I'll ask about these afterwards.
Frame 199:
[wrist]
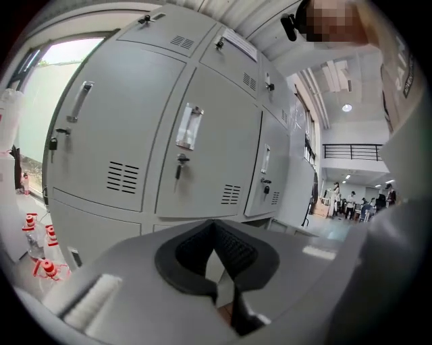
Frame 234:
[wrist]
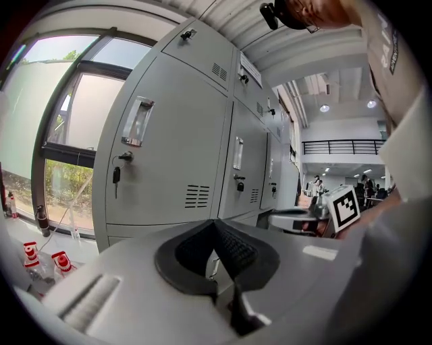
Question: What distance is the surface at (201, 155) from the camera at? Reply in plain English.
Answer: The camera is 26.5 centimetres from the surface at (201, 155).

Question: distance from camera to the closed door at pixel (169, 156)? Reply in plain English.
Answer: That's 21.5 centimetres.

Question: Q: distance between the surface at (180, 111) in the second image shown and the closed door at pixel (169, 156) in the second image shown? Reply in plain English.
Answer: Straight line: 11.4 centimetres.

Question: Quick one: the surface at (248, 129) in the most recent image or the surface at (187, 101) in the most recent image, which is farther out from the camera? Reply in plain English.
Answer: My answer is the surface at (248, 129) in the most recent image.

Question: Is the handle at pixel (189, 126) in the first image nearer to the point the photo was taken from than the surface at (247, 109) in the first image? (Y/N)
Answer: Y.

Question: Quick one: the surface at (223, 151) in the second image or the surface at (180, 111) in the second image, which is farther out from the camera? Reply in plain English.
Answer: The surface at (223, 151) in the second image, it's more distant.

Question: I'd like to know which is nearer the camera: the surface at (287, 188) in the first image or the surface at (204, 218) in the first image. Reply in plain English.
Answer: Pretty sure it's the surface at (204, 218) in the first image.

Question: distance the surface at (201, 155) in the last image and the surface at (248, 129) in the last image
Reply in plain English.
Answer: That's roughly 25.5 centimetres.

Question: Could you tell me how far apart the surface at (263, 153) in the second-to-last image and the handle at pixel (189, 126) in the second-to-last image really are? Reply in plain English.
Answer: They're about 27.8 centimetres apart.

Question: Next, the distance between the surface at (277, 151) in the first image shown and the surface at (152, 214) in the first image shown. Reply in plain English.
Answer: It comes to 53.3 centimetres.

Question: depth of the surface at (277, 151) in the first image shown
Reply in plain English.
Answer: 43.1 centimetres, roughly.

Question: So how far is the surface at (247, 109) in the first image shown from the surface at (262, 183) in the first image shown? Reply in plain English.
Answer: Around 27.8 centimetres.

